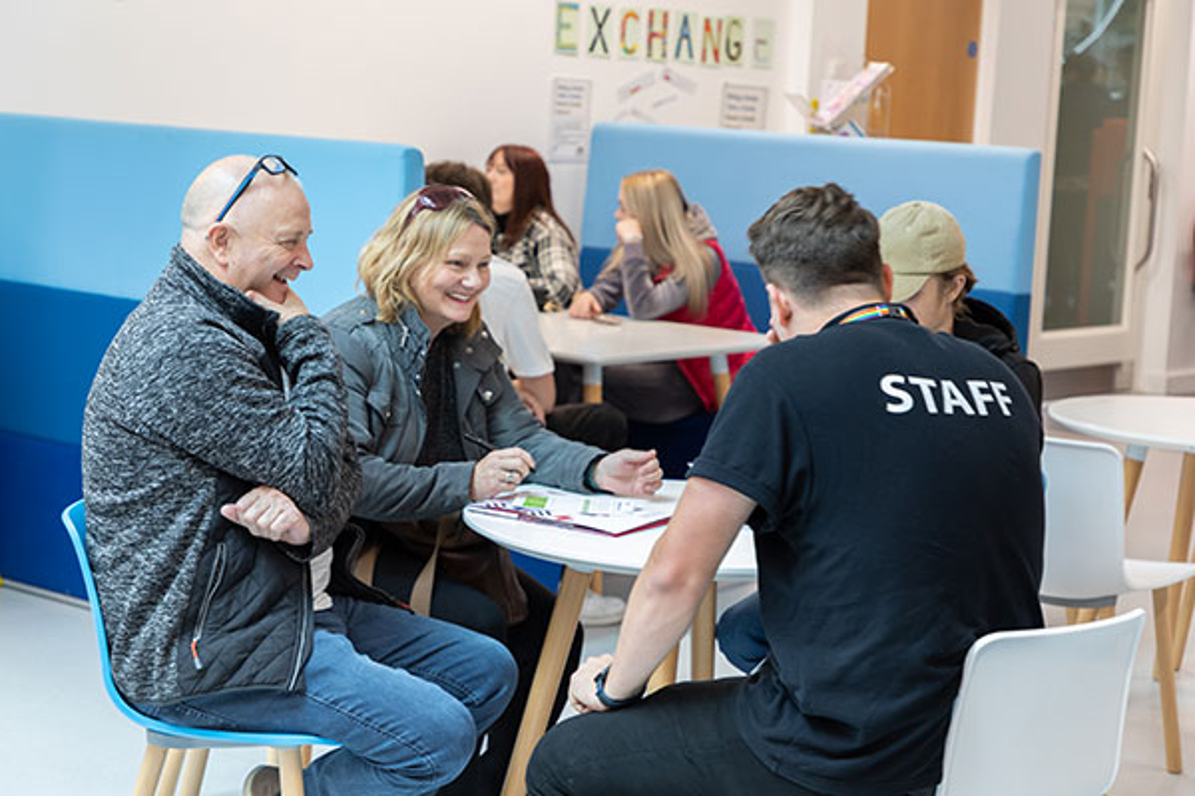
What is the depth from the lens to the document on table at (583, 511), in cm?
265.8
